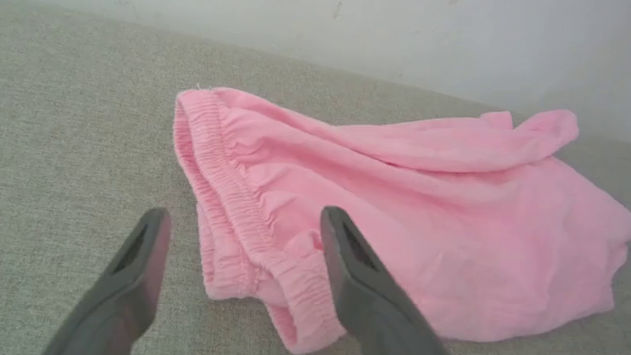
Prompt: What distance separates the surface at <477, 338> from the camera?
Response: 21.9 cm

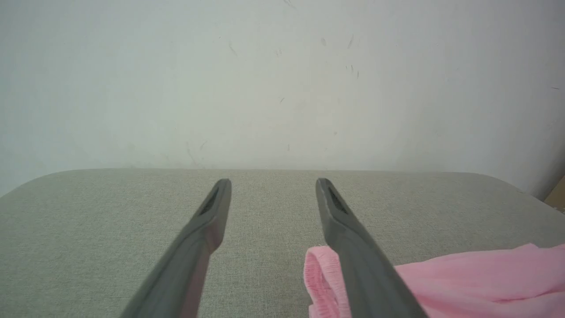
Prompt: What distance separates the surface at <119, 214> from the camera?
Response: 29.7 cm

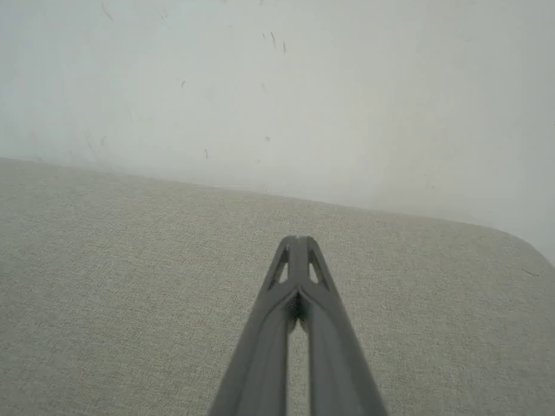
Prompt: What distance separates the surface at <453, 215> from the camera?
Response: 52.5 cm

